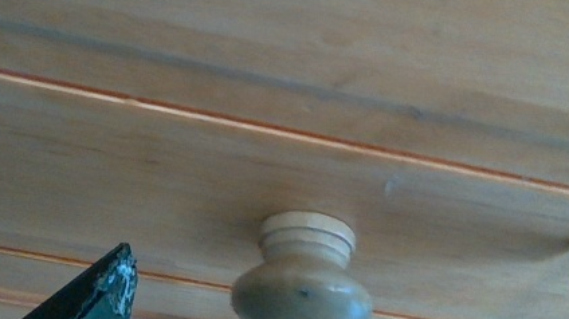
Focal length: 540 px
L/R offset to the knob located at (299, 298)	Left 0.8 cm
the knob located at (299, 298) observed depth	8.5 cm
